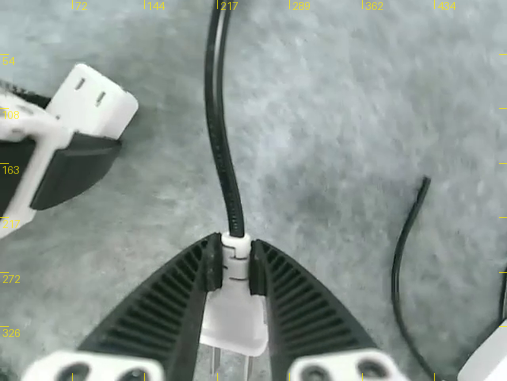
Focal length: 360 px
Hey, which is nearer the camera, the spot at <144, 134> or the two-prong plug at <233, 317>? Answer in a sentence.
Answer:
It looks like the two-prong plug at <233, 317> is nearer.
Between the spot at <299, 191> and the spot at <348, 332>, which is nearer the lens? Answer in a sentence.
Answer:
I'd say the spot at <348, 332>.
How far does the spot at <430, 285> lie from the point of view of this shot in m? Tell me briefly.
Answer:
About 0.213 m from the camera.
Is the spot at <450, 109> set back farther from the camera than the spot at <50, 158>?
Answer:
Yes.
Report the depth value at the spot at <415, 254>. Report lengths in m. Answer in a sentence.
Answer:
It's 0.212 m away.
